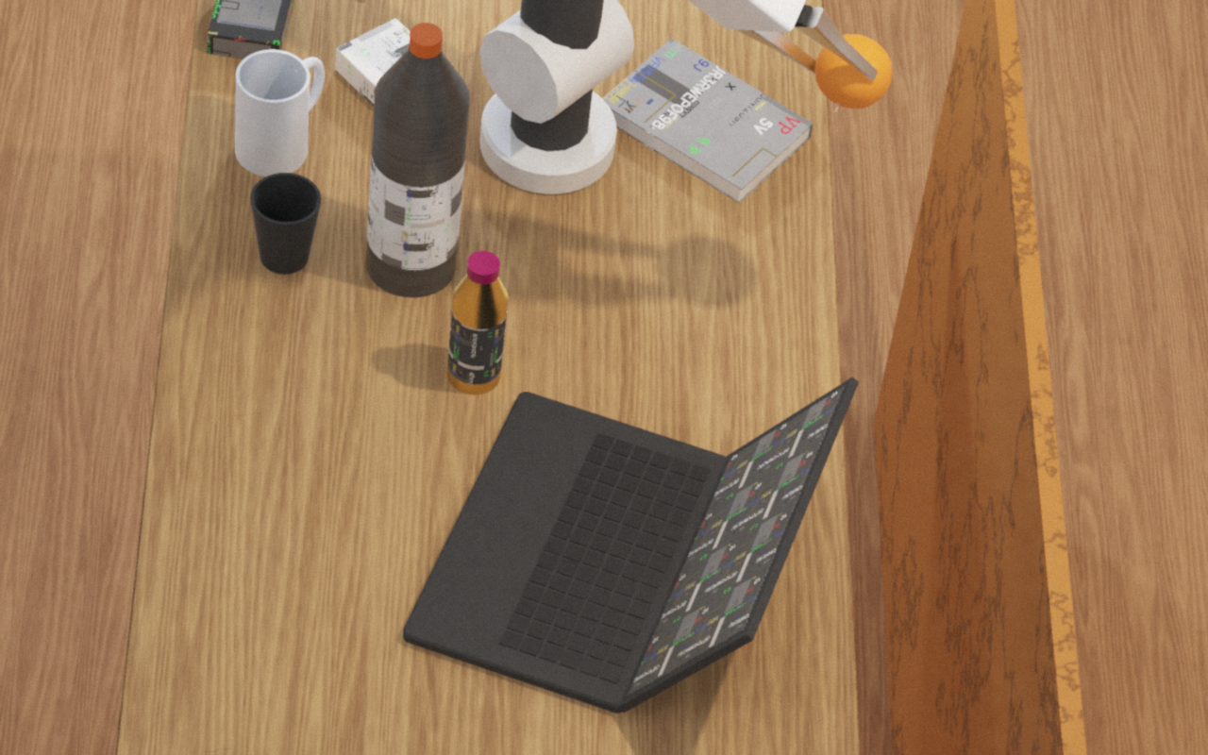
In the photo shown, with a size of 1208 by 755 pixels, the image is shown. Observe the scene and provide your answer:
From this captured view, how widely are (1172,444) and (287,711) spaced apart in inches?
62.81

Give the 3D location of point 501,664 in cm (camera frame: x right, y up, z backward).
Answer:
(-9.1, -25.4, -328.5)

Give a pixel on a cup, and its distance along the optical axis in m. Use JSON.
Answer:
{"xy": [285, 220], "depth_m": 3.586}

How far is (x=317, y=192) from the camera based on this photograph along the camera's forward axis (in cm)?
353.7

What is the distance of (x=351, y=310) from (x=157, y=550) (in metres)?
0.340

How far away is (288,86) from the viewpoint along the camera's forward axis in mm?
3653

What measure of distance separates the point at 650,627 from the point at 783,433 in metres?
0.216

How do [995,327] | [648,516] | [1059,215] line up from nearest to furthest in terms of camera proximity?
[648,516] → [995,327] → [1059,215]

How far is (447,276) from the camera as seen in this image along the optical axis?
3.573m

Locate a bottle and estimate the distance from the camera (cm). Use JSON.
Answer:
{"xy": [417, 169], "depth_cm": 343.4}

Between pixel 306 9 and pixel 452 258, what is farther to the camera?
pixel 306 9

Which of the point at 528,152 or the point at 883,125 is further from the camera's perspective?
the point at 883,125

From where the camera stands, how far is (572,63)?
140.03 inches

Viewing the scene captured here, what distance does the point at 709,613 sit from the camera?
3230 mm

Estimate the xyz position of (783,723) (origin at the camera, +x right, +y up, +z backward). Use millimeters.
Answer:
(159, -306, -3284)

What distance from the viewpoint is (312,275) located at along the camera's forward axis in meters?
3.578

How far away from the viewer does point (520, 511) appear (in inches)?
133.75

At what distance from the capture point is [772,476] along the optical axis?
3.324 metres

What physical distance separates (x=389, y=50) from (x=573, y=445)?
521 mm
